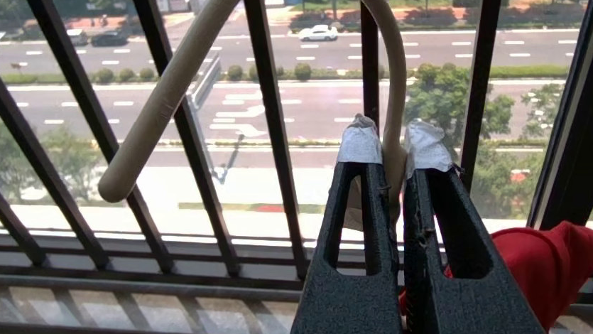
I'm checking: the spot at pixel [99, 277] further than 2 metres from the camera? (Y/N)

N

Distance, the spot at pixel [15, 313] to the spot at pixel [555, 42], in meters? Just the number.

1.022

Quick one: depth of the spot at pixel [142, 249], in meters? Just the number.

0.930

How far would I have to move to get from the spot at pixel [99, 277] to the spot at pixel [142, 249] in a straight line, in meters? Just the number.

0.095

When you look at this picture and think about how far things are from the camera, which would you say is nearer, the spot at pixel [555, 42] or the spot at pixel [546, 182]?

spot at pixel [555, 42]

